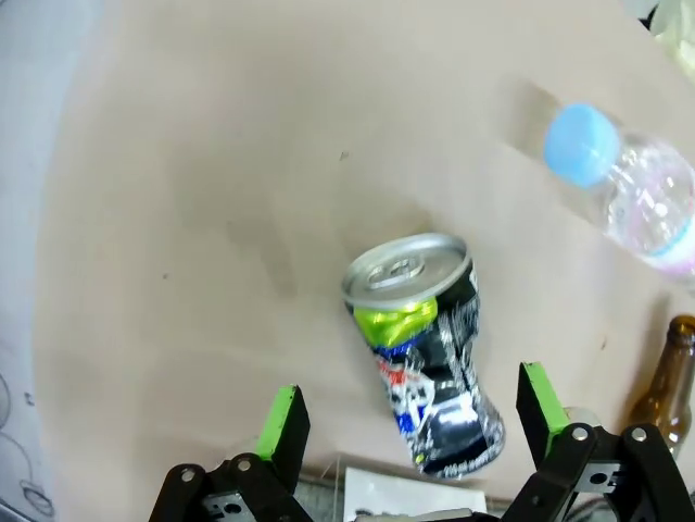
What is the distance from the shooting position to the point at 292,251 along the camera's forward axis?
173 mm

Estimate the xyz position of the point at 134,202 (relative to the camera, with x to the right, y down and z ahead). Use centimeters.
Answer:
(-9.9, -3.5, 15.4)

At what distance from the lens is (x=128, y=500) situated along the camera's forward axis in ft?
0.770

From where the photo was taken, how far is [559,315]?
20.7 centimetres

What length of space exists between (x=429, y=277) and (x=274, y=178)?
7.6 centimetres

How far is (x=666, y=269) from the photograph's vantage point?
155 mm

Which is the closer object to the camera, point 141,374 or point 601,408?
point 141,374

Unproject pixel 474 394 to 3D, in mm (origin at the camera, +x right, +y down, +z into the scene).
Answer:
(54, 51, 168)

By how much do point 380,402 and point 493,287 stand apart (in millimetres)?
90

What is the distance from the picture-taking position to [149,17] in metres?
0.123

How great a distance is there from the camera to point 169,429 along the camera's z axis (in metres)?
0.207

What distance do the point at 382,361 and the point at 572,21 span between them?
0.614 feet

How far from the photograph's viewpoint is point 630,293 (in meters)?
0.210

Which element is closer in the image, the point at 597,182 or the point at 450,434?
the point at 597,182

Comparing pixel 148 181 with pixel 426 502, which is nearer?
pixel 148 181

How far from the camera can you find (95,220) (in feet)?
0.506

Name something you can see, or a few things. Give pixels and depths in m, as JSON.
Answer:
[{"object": "dark can", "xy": [424, 359], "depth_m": 0.151}]

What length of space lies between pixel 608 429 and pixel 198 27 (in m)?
0.386
